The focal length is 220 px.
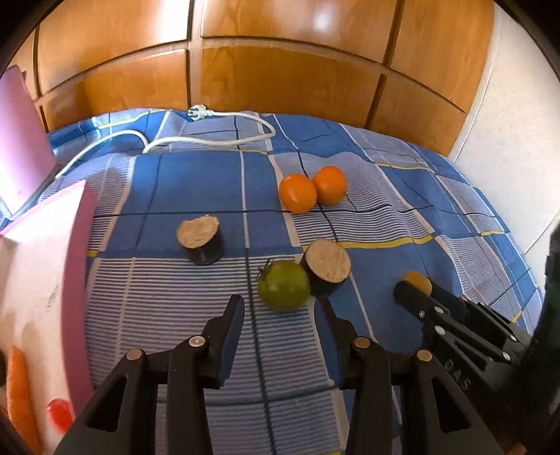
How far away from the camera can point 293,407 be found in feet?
0.316

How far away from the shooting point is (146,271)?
5.48 inches

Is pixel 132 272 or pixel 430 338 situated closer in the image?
pixel 430 338

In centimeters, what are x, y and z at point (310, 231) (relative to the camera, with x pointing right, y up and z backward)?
(2.9, 1.1, -19.0)

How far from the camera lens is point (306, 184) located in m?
0.191

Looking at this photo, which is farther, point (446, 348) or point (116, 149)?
point (116, 149)

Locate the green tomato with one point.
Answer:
(284, 285)

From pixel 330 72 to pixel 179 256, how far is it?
0.425 meters

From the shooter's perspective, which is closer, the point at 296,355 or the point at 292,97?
the point at 296,355

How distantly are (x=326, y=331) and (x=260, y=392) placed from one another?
0.056m

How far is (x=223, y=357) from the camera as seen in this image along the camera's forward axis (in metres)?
0.076

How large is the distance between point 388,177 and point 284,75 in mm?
268

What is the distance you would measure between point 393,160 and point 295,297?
33.4cm

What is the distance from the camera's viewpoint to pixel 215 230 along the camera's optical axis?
144 millimetres

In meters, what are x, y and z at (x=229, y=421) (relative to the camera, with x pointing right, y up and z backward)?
(-0.026, -0.098, -0.086)

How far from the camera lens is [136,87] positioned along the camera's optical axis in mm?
255

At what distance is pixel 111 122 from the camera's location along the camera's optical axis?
270mm

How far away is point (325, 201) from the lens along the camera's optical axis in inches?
8.23
